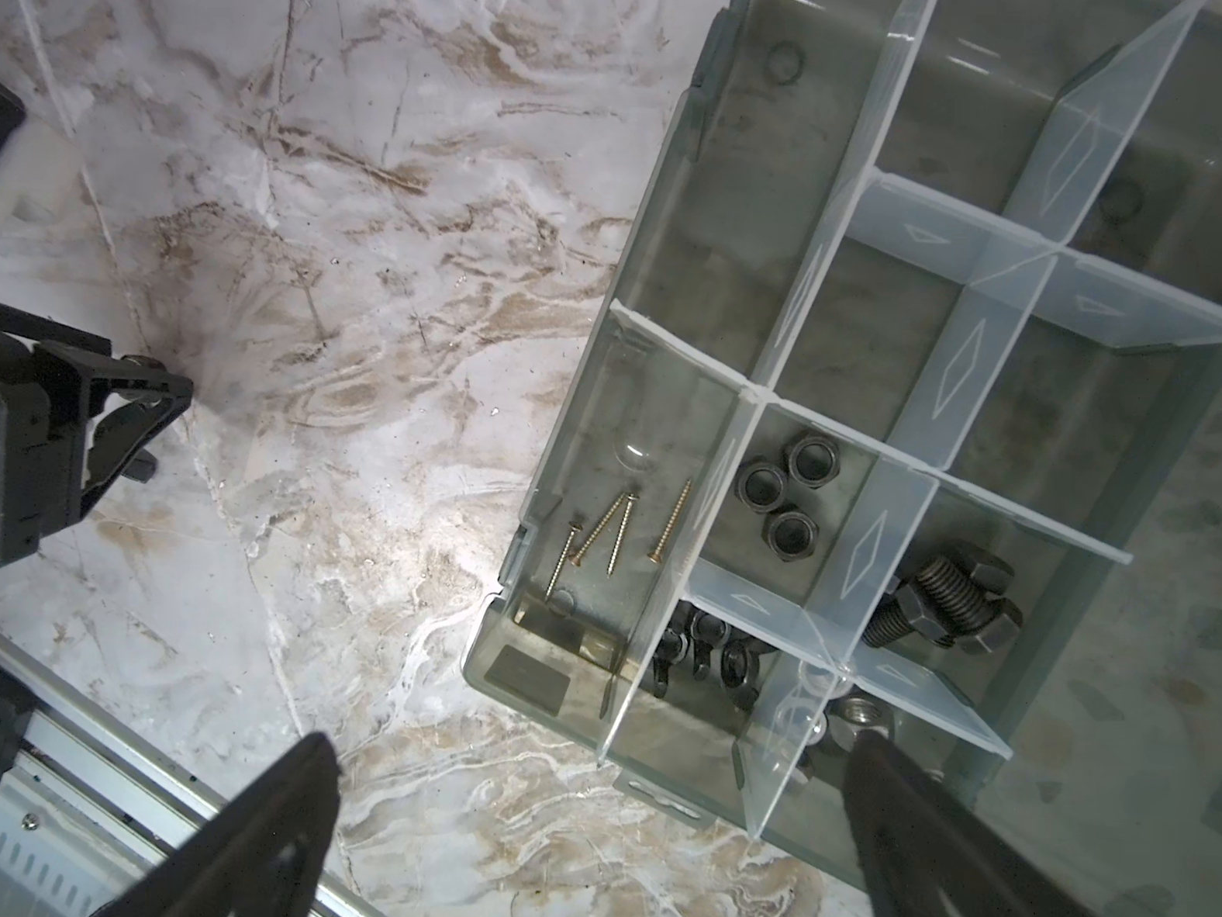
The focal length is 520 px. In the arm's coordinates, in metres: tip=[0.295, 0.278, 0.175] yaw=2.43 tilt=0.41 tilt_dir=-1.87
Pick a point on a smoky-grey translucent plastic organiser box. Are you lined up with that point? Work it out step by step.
Smoky-grey translucent plastic organiser box: at (746, 334)
Going straight down, the gripper lands at: (646, 545)
Gap right in the image: about 0.044 m
Gap up in the image: about 0.092 m
Image right, in the arm's axes = (cos(yaw), sin(yaw)) = (cos(2.43), sin(2.43)) = (-0.757, 0.653)
Image up, in the arm's axes = (-sin(yaw), cos(yaw)) = (-0.653, -0.757)
Move = gap right * image right + gap up * image up = 0.044 * (-0.757, 0.653) + 0.092 * (-0.653, -0.757) = (-0.093, -0.041) m
Goal = tip + move = (0.295, 0.278) + (-0.093, -0.041) = (0.202, 0.237) m
Distance to move = sqrt((-0.093)^2 + (-0.041)^2) = 0.102 m
Lined up (within 0.02 m)? 0.102 >= 0.02, so no
